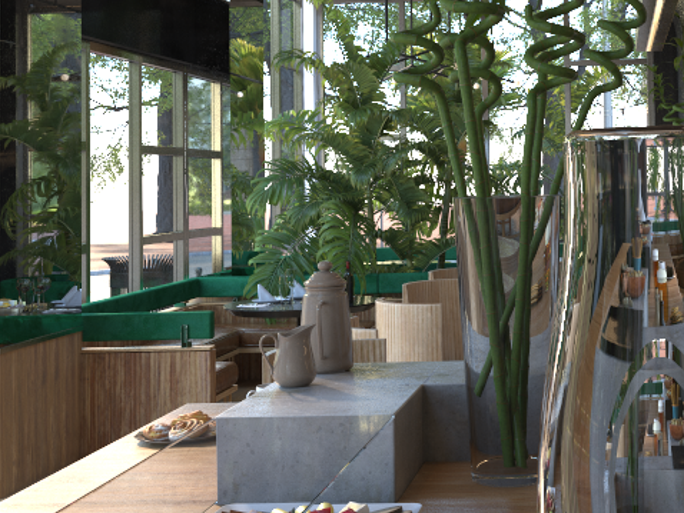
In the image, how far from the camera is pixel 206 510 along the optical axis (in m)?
1.67

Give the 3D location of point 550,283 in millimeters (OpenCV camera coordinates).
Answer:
(373, 52, 2293)

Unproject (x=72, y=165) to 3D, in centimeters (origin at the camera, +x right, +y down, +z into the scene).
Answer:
(-158, -56, 800)

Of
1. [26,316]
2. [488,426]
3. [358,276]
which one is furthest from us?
[358,276]

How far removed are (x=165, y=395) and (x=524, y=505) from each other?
6042 millimetres

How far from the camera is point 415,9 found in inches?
585

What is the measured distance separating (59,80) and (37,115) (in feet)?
1.15

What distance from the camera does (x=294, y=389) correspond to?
2588 mm

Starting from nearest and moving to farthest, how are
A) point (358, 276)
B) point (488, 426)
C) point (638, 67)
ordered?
point (488, 426)
point (358, 276)
point (638, 67)

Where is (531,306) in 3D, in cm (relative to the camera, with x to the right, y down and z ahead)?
(34, 9, 227)

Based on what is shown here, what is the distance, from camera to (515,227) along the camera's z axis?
7.39 ft

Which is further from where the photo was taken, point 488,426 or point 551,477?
point 488,426

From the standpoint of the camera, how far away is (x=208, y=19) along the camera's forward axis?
11.0 metres

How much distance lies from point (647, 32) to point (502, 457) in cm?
418

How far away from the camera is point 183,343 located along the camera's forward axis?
807cm

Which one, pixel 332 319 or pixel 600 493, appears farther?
pixel 332 319

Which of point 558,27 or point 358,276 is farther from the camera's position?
point 358,276

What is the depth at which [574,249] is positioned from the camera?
48cm

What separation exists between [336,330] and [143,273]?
776 cm

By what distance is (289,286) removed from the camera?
361 inches

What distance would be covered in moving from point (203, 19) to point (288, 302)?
120 inches

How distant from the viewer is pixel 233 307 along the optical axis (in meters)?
9.21

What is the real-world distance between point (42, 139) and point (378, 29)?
25.9 feet
